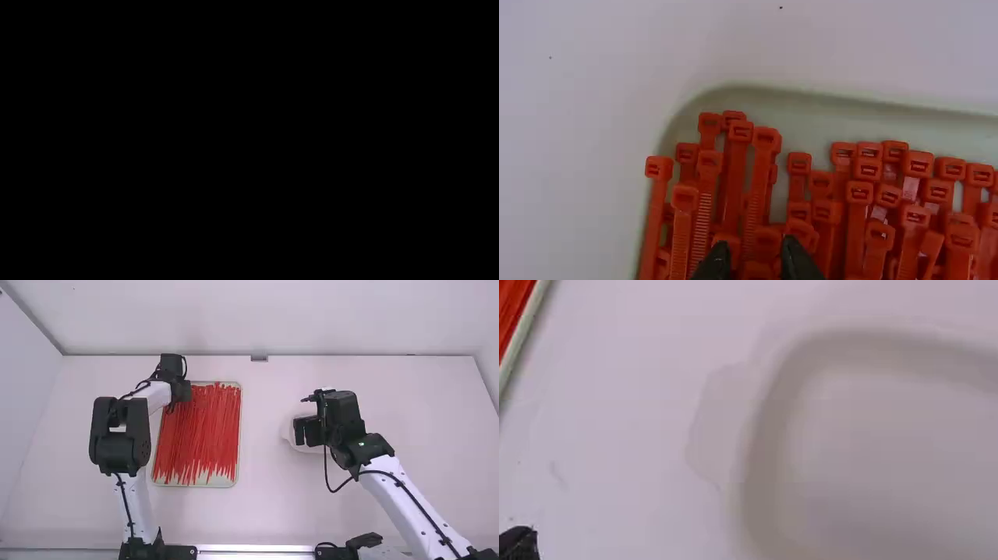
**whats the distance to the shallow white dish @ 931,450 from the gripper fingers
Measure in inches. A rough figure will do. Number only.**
8

